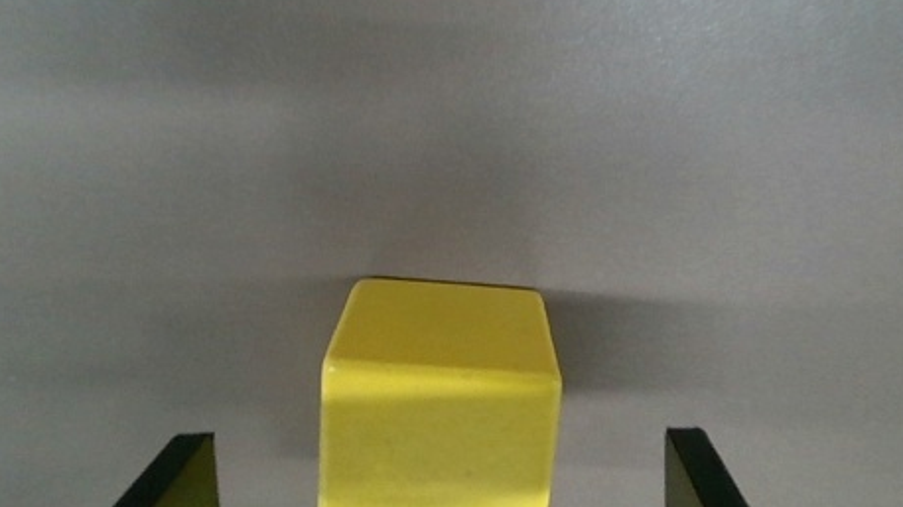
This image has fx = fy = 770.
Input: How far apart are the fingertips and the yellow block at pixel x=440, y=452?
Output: 0.4 centimetres
